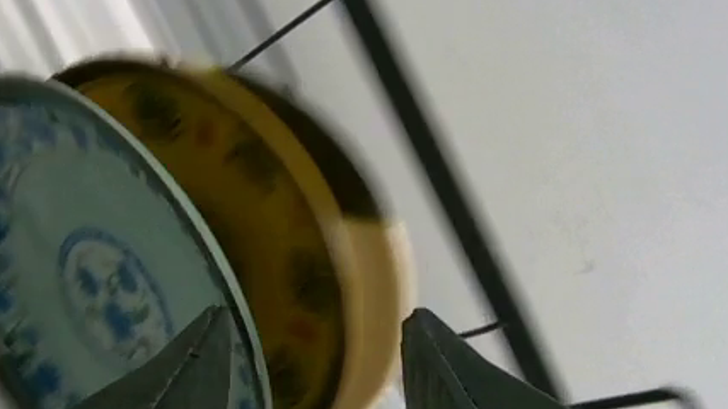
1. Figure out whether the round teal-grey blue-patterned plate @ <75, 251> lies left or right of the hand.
left
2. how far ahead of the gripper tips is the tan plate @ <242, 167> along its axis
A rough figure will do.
about 7 cm
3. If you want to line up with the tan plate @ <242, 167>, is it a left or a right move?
left
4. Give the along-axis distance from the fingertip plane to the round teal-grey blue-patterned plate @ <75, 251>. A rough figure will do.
about 6 cm
